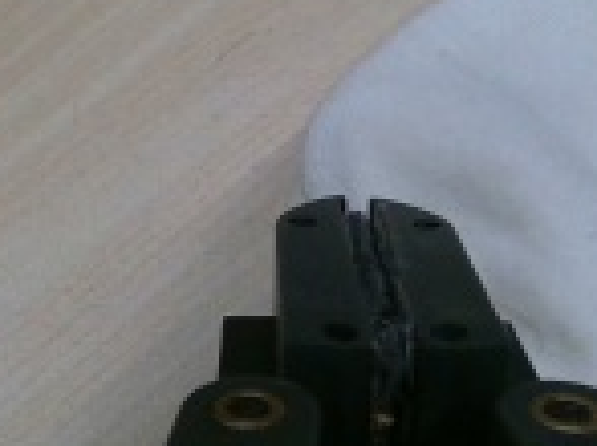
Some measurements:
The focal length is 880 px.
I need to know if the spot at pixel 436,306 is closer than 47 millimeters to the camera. no
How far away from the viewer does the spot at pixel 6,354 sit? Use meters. 0.138 meters
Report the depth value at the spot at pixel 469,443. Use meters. 0.078 meters
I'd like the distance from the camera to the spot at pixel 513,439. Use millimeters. 69 millimeters
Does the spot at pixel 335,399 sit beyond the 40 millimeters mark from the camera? yes
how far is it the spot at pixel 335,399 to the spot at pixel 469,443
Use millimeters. 13 millimeters
